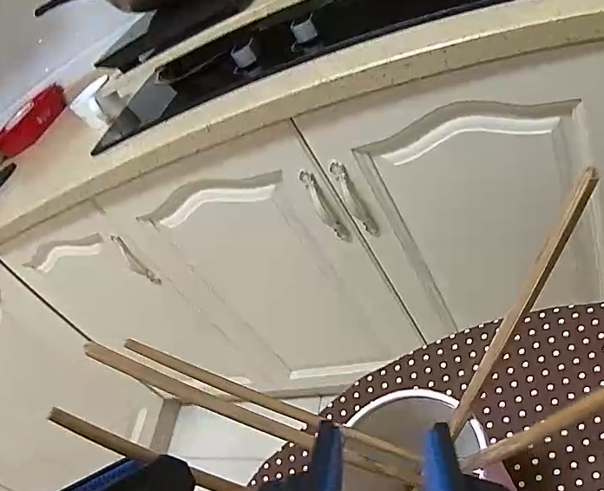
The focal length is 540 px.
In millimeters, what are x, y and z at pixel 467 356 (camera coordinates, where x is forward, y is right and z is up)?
(362, 117, -79)

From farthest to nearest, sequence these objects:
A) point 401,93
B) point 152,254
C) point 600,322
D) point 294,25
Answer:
point 152,254 > point 294,25 > point 401,93 > point 600,322

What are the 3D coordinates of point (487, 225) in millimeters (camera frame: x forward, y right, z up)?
(716, 256, 30)

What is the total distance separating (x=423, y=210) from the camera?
28.50 inches

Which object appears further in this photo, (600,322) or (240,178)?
(240,178)

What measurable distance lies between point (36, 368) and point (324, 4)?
939 millimetres

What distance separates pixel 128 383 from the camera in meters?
1.307

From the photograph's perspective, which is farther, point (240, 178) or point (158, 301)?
point (158, 301)

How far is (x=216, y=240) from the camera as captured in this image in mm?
859

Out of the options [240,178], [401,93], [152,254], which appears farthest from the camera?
[152,254]

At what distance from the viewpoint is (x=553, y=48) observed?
50.1 cm

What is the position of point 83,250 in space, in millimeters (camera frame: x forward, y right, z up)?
(948, -411, -1)

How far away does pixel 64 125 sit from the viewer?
1178 mm

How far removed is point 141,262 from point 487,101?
651mm

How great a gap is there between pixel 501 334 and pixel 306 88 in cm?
47.2

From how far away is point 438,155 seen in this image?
64.8 centimetres

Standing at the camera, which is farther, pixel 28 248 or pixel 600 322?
pixel 28 248

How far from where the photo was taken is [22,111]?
1.325 metres

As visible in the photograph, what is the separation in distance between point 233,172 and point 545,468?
573mm

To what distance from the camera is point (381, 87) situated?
586mm

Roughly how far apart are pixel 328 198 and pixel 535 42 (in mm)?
353

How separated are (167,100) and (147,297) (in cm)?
39.4

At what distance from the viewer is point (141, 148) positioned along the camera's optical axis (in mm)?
750
